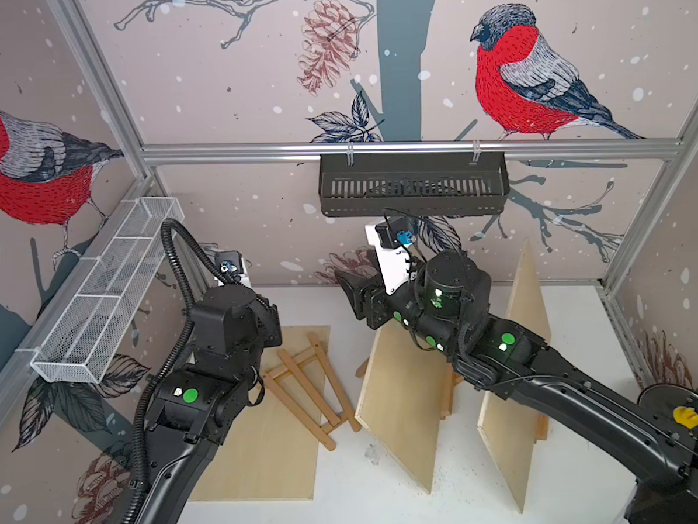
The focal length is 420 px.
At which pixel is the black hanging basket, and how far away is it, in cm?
(347, 188), 94.9 cm
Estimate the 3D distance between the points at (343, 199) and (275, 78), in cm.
26.8
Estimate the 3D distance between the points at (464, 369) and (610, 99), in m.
0.759
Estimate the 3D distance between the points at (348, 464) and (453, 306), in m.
0.563
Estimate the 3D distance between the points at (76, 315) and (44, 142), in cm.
29.6
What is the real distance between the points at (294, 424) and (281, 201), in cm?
55.1
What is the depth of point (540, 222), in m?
1.127
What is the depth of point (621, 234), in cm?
114.4
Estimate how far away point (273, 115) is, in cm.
90.8
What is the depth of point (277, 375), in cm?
99.4
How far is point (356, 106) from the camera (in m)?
0.905
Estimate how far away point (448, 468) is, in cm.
89.3
